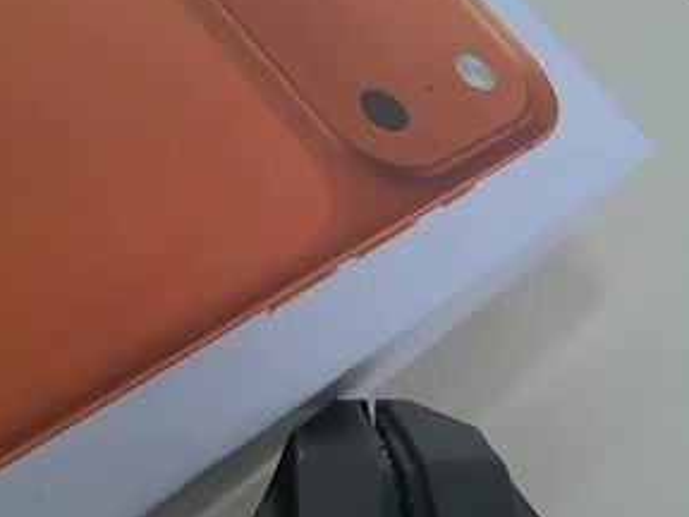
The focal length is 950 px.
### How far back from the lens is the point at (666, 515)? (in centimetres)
It's about 15.4 centimetres away.

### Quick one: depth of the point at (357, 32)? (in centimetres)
Around 12.0 centimetres.

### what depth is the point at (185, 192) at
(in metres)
The point at (185, 192) sits about 0.096 metres away.

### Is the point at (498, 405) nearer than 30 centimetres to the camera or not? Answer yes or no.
Yes

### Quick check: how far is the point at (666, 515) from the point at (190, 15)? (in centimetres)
Approximately 10.8 centimetres.

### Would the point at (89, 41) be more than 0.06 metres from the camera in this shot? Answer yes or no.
Yes

